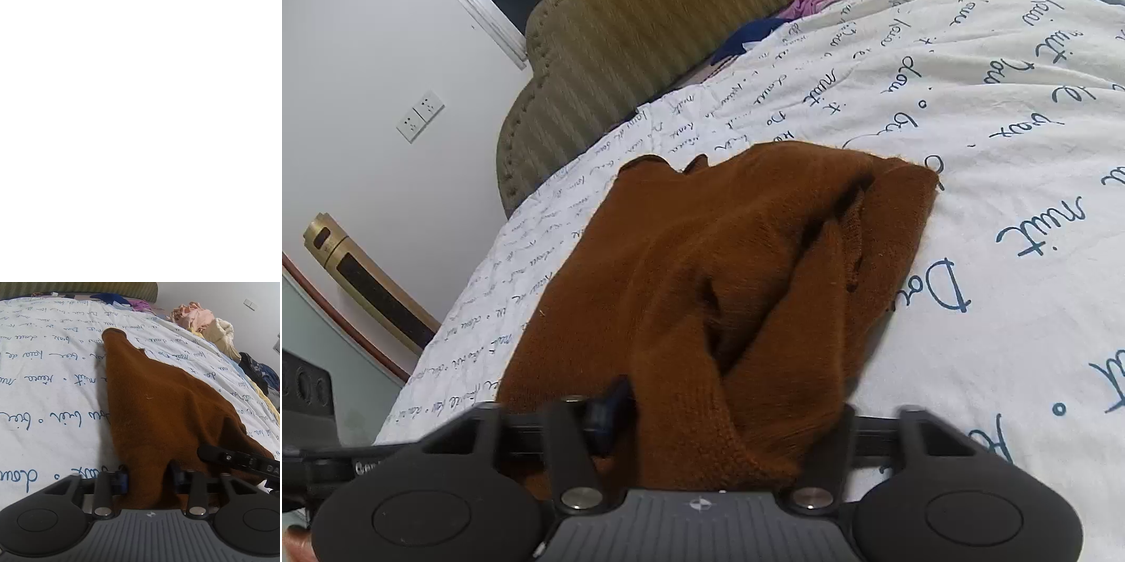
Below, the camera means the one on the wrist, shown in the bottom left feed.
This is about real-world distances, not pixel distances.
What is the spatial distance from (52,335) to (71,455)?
268 mm

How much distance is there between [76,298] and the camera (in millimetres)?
768

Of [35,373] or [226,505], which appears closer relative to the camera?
[226,505]

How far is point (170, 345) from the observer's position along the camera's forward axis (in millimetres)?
416

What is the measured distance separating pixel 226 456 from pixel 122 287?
182.3 centimetres

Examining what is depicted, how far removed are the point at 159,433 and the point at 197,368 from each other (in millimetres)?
330

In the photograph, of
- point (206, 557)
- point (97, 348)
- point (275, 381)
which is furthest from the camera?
point (275, 381)

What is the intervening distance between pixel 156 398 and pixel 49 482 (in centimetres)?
14.1

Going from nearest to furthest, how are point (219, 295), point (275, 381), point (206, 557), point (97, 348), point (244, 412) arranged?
point (206, 557) < point (97, 348) < point (244, 412) < point (275, 381) < point (219, 295)

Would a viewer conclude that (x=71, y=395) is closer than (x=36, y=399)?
No

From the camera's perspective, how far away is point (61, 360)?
0.227m

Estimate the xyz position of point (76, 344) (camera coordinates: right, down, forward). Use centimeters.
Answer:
(-12.3, -14.7, 26.9)

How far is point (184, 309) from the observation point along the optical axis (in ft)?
3.070

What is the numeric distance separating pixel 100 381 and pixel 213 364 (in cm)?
39.4

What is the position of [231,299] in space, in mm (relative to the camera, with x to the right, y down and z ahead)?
(1151, -1607, 1378)

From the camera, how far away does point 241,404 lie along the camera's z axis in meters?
0.349

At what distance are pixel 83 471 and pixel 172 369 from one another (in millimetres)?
230

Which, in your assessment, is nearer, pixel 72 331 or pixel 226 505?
pixel 226 505

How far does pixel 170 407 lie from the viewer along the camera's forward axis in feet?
0.603

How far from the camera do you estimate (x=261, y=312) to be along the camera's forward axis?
49.36 inches

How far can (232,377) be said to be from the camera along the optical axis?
0.434 metres

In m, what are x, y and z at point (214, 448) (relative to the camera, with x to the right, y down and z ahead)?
(0.075, 0.026, 0.148)

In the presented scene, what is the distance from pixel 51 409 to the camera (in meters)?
0.168
